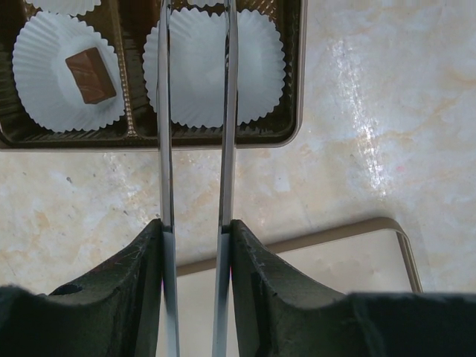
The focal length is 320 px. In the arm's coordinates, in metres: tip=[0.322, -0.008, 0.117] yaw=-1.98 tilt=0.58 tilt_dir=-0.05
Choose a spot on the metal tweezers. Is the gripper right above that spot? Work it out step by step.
Metal tweezers: at (224, 254)
Where the gripper would land: (231, 164)
Error right in the image ≈ 0.016 m (measured parallel to the ground, though from here the point appears left of the landing spot)
Error up in the image ≈ -0.001 m
Image right, in the arm's axes = (cos(yaw), sin(yaw)) = (cos(-1.98), sin(-1.98)) = (-0.398, -0.917)
Image up, in the arm's axes = (-sin(yaw), cos(yaw)) = (0.917, -0.398)
Move = error right * image right + error up * image up = 0.016 * (-0.398, -0.917) + (-0.001) * (0.917, -0.398) = (-0.007, -0.014) m
Goal = tip + move = (0.322, -0.008) + (-0.007, -0.014) = (0.315, -0.022) m
Length of the move = sqrt((-0.007)^2 + (-0.014)^2) = 0.016 m
Lined up (within 0.02 m)? 0.016 < 0.02, so yes
